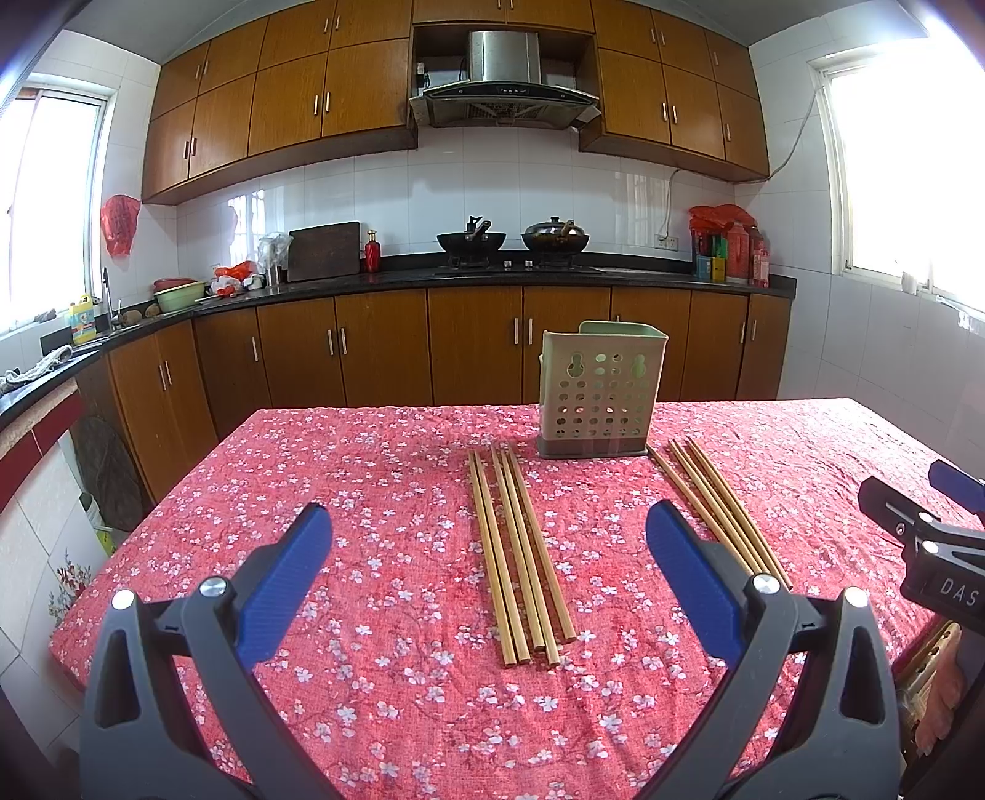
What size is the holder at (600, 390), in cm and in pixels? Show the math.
Physical size: about 15.3 cm
Opposite edges: (600, 457), (605, 321)
Size in the image = sqrt((605 - 600)^2 + (457 - 321)^2) = 136 px
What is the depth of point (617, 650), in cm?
18.7
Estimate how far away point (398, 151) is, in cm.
163.8
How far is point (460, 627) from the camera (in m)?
0.21
